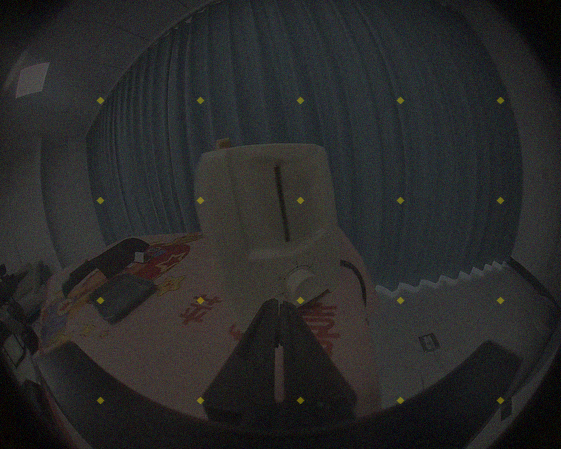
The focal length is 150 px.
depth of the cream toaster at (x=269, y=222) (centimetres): 11.9
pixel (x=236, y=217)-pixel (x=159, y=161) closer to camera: pixel (x=236, y=217)
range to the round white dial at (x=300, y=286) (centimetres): 11.9
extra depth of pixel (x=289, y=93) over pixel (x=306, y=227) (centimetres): 57.7
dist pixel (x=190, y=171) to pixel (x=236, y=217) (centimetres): 121.7
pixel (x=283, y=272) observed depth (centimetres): 12.2
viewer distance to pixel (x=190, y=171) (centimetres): 103.9
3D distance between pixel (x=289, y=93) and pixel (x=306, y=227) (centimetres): 95.9
